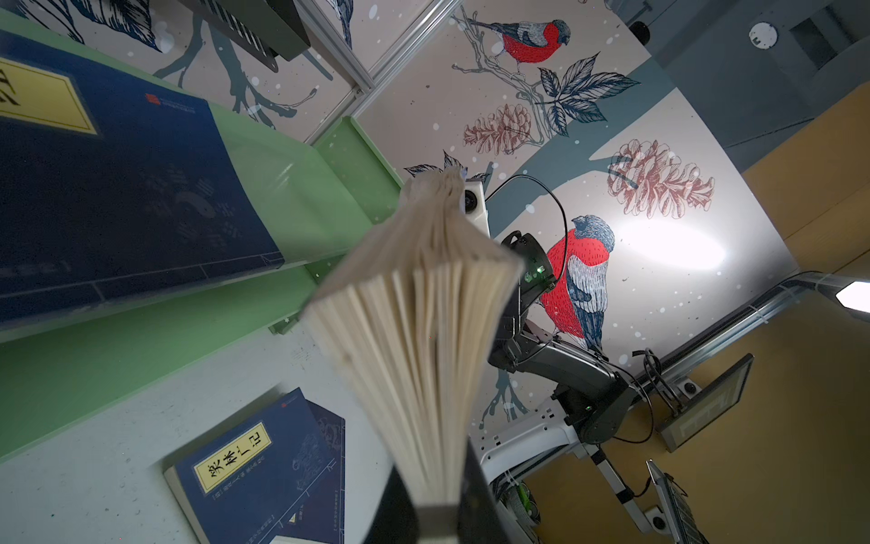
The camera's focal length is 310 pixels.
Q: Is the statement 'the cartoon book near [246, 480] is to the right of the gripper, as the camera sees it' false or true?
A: False.
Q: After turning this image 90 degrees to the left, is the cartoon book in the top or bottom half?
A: Bottom.
